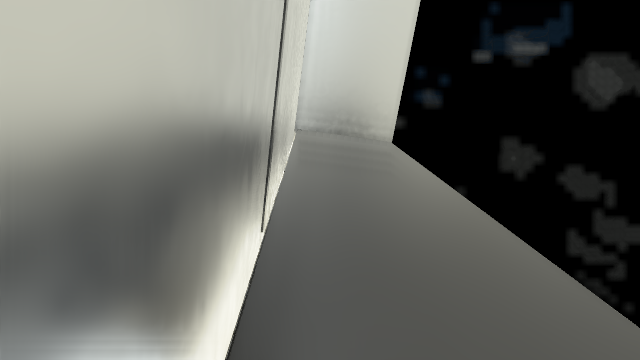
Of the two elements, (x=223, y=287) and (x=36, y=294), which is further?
(x=223, y=287)

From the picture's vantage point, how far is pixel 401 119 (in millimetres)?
2243

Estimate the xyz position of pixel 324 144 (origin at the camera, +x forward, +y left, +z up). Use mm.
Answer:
(1912, -26, 201)

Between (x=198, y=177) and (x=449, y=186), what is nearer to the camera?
(x=198, y=177)

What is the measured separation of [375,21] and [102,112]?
2340 mm

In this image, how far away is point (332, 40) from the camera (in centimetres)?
221.7

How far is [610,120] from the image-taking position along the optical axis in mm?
701

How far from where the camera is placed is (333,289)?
1.841ft

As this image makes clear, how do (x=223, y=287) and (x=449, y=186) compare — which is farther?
(x=449, y=186)

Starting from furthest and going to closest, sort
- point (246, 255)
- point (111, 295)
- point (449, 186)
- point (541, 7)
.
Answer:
point (449, 186), point (541, 7), point (246, 255), point (111, 295)

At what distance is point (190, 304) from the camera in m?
0.28

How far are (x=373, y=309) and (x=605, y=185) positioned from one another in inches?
22.19

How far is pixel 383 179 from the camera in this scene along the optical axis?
4.356 feet

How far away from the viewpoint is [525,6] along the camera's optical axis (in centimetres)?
104.3

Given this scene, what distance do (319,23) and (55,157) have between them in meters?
2.31

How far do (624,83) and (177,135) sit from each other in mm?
864

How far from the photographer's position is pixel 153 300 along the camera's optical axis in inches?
7.73

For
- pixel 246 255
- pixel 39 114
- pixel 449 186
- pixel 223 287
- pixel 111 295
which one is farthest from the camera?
pixel 449 186

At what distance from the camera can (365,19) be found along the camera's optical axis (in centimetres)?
218.7

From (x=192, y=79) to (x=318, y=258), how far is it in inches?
19.54

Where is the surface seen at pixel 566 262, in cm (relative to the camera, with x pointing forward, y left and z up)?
(76.5, -55.9, -18.7)

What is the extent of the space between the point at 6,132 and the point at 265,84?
49.5 centimetres

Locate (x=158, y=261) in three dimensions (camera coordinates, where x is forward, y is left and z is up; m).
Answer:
(0.196, 0.094, -0.047)
